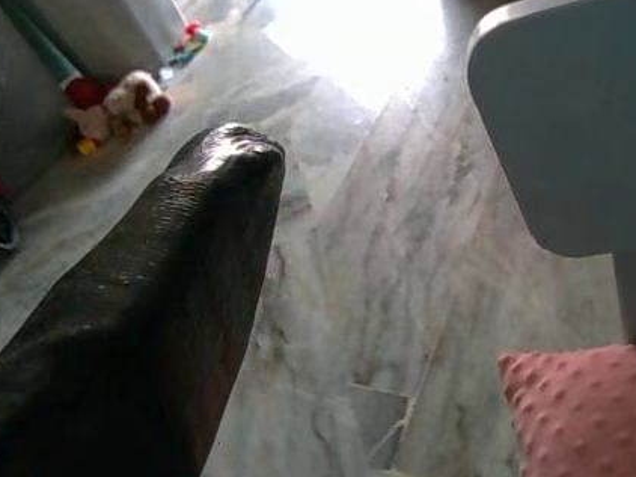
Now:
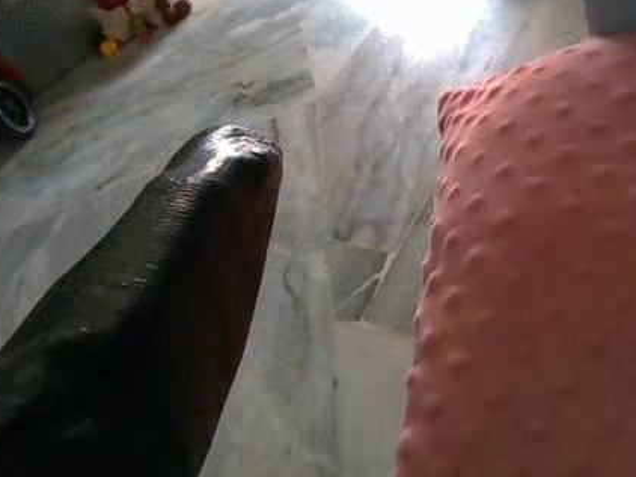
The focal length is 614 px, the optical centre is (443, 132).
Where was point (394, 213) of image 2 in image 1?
[408, 356]
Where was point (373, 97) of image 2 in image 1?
[372, 226]
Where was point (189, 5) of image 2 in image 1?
[167, 102]
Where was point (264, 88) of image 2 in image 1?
hidden
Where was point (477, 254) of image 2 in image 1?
out of view
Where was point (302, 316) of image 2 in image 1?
[333, 462]
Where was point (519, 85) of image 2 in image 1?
[588, 406]
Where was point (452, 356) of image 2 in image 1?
out of view
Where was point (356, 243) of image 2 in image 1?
[377, 387]
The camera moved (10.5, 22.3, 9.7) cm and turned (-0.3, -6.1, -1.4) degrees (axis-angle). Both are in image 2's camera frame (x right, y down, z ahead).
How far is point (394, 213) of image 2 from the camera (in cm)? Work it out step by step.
In image 1: (408, 356)
Lens distortion: small
Corrected for the turn = (408, 356) rotated by (0.3, 6.1, 1.4) degrees = (468, 352)
Disparity in y = 352 − 213 = 139 px
Pixels from centre = 352 − 132 = 220 px
Depth = (focal length × move down − pixels from centre × move ahead) / disparity = (614 × 22.3 − 220 × 9.7) / 139 = (13692.2 − 2134) / 139 = 11558.2 / 139 = 83.2 cm
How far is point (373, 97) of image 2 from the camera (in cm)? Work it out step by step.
In image 1: (372, 226)
Lens distortion: small
Corrected for the turn = (372, 226) rotated by (0.3, 6.1, 1.4) degrees = (435, 221)
Disparity in y = 221 − 97 = 124 px
Pixels from centre = 221 − 132 = 89 px
Depth = (focal length × move down − pixels from centre × move ahead) / disparity = (614 × 22.3 − 89 × 9.7) / 124 = (13692.2 − 863.3) / 124 = 12828.9 / 124 = 103.5 cm
